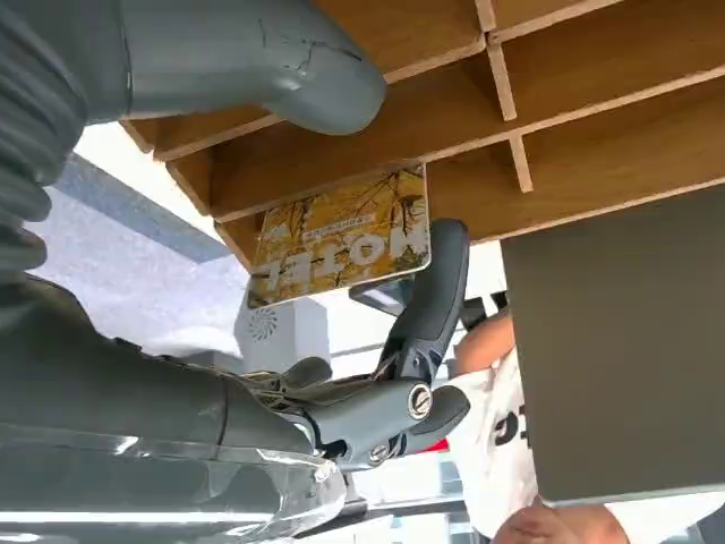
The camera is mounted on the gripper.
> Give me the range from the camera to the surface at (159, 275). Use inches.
85.2in from the camera.
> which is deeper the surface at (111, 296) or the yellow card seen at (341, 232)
The surface at (111, 296) is further away.
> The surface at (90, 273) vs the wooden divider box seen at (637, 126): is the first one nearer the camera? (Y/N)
N.
